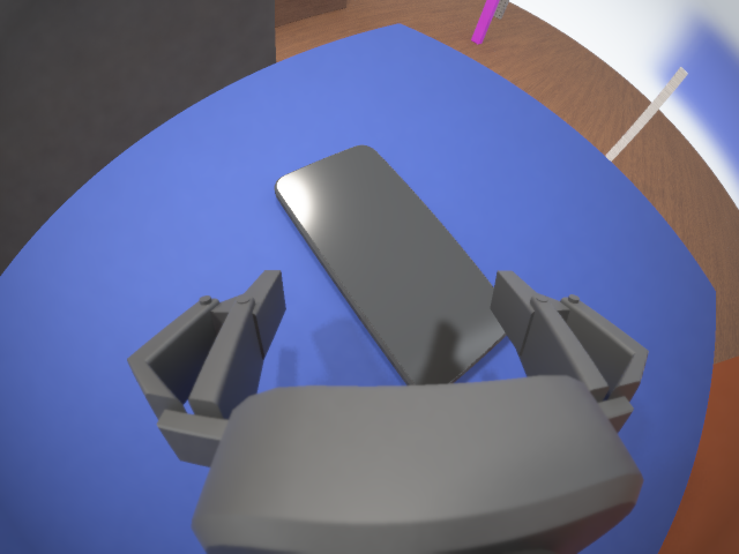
The photo places the spot at pixel (x=654, y=357) at a depth of 18.2cm.
The real-world distance between the spot at pixel (x=251, y=189) and the phone @ (x=394, y=264) is approximately 10.2cm.
A string stretched from the spot at pixel (x=677, y=311) to the spot at pixel (x=654, y=357) would measure 8.0cm.
The distance between the lens and the phone @ (x=394, y=264) is 17.0cm.
Going straight from the spot at pixel (x=168, y=217) to the spot at pixel (x=679, y=329) covers 43.8cm.
